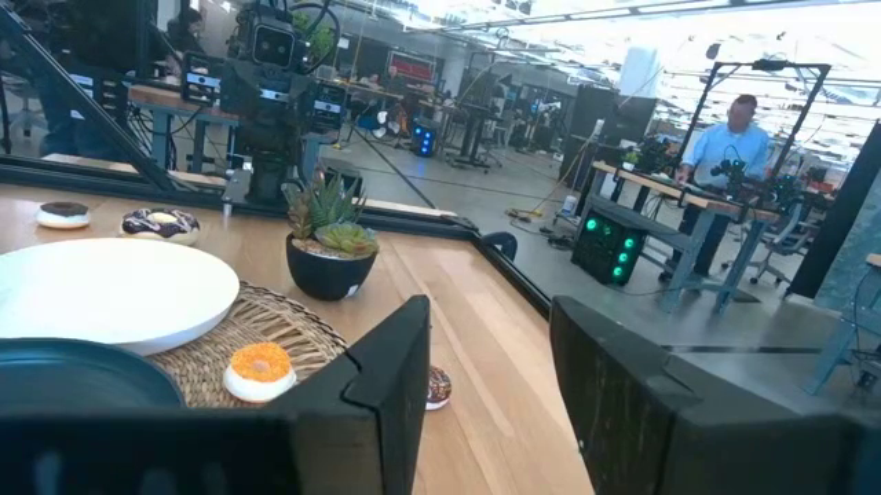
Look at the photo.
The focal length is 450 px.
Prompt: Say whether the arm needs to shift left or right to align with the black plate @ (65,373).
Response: Left.

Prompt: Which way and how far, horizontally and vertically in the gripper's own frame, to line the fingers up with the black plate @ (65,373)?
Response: 24.2 centimeters to the left, 11.3 centimeters down.

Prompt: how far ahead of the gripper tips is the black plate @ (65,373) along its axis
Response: 13.0 centimeters.

